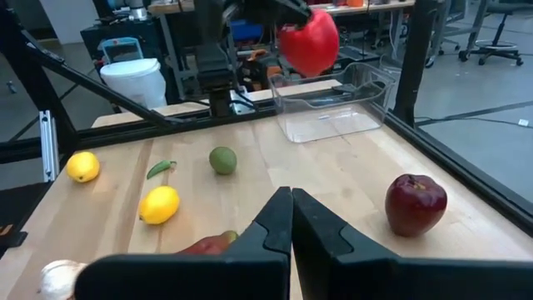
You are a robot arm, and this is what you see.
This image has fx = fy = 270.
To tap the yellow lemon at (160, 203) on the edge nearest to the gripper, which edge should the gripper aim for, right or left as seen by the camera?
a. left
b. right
b. right
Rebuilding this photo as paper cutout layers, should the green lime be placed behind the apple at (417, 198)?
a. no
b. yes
b. yes
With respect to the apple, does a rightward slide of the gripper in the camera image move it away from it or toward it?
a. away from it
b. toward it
b. toward it
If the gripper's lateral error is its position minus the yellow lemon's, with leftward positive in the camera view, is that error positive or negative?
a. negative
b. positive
a. negative
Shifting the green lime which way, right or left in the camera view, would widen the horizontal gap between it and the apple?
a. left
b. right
a. left
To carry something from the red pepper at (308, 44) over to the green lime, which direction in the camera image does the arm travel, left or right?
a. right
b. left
b. left
